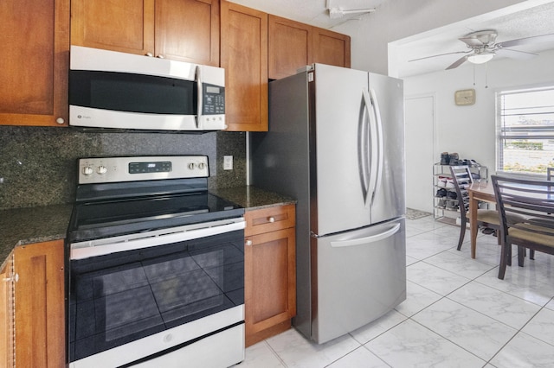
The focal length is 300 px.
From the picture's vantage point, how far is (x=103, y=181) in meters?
1.83

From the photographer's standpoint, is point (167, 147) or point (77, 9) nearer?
point (77, 9)

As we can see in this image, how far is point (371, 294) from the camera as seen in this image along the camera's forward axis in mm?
2029

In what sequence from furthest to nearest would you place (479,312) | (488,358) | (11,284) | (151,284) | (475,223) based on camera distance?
(475,223) > (479,312) > (488,358) > (151,284) > (11,284)

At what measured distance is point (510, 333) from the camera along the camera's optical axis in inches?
77.8

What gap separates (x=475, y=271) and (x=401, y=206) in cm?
143

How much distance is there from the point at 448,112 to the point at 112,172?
16.1 ft

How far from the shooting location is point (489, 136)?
4422mm

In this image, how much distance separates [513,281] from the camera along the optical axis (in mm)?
2709

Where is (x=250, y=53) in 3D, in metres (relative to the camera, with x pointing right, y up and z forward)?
(-0.18, 0.88, 2.07)

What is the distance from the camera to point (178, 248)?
1.48 meters

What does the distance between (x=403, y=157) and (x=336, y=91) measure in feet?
2.47

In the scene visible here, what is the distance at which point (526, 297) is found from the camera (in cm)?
242

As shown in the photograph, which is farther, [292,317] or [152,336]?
[292,317]

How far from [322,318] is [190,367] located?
2.56ft

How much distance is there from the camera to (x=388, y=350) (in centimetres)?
183

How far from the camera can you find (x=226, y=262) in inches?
64.8

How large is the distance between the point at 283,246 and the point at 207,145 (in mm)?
927

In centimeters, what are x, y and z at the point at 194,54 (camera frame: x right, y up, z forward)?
(-51, 79, 187)

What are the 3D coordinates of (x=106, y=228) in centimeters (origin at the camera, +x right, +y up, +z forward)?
(-73, -19, 130)

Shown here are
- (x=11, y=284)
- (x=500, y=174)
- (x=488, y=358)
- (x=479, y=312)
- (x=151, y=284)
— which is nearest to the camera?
(x=11, y=284)

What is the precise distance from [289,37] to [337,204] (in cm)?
129

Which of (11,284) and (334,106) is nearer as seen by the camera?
(11,284)
